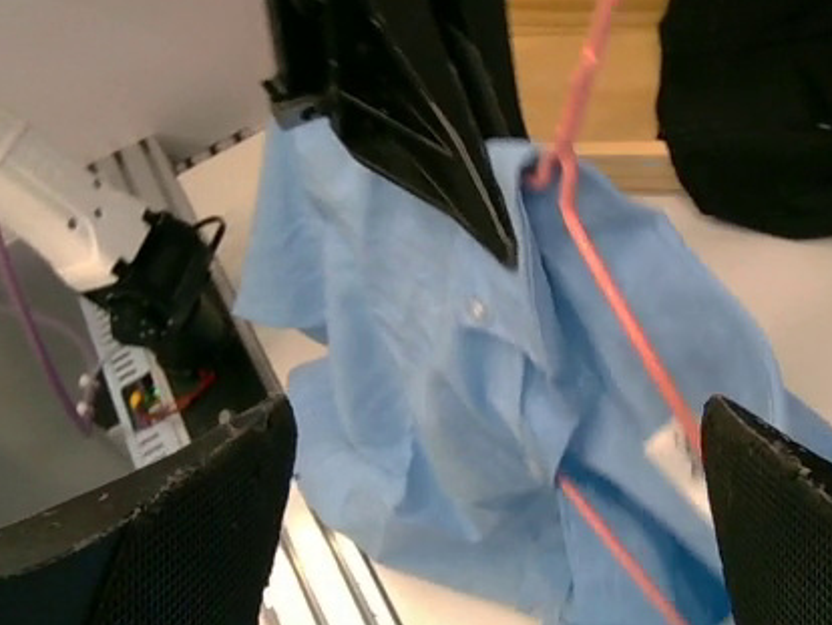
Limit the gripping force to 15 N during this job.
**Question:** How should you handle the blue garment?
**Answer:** Grip it gently, without snagging or tearing it.

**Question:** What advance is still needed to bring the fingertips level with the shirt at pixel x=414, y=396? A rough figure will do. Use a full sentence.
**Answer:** To be level with the shirt at pixel x=414, y=396, the gripper must still advance 11 centimetres.

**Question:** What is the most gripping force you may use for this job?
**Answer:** You may use at most 15 N of gripping force.

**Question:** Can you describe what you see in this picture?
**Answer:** A rumpled blue garment and a pinkish-orange hanger are on a pale surface, with a black robotic gripper reaching in from above and some metal rails and equipment to the left.

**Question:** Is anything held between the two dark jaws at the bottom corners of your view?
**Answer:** No, those jaws are wide apart and don't appear to be gripping anything.

